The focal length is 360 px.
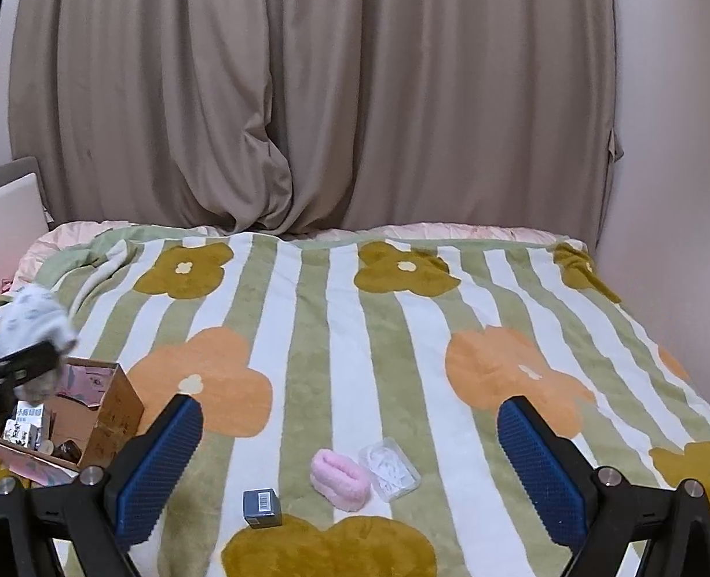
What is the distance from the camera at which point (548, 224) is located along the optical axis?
3.692 feet

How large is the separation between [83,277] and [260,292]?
0.487 metres

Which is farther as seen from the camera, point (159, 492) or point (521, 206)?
point (521, 206)

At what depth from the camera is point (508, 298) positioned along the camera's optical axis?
0.702 meters

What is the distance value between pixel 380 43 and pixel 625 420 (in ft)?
3.523

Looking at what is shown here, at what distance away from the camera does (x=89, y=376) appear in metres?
0.403

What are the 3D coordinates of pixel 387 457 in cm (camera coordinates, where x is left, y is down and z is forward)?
(-4.4, 22.3, 43.2)

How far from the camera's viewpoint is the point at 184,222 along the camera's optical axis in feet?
3.720

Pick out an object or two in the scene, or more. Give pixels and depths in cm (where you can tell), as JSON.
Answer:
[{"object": "open cardboard box", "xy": [112, 414], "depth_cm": 36.3}, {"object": "pink fuzzy roll", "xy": [341, 478], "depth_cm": 36.1}, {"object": "flowered striped blanket", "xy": [324, 310], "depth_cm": 69.8}, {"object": "sock", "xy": [35, 321]}, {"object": "beige curtain", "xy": [312, 78], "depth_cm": 85.6}, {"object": "clear plastic case", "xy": [390, 469]}]

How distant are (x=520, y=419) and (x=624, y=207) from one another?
1184mm

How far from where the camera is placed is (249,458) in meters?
0.419

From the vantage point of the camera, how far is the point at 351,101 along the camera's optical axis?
900 mm

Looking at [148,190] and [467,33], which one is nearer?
[467,33]

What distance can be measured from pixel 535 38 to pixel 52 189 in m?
1.847

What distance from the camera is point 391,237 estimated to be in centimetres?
101.4

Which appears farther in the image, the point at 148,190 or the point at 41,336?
the point at 148,190

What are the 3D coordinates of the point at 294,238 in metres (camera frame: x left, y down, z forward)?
(0.186, -0.155, 1.081)

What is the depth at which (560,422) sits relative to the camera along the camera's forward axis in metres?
0.410
